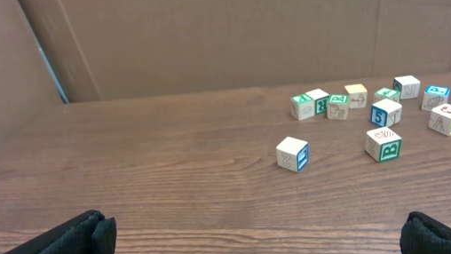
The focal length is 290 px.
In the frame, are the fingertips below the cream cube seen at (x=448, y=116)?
yes
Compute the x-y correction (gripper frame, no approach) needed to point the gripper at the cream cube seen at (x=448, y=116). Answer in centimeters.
right: 26.9, down: 8.5
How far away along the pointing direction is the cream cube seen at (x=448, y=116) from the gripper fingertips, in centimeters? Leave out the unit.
27.9
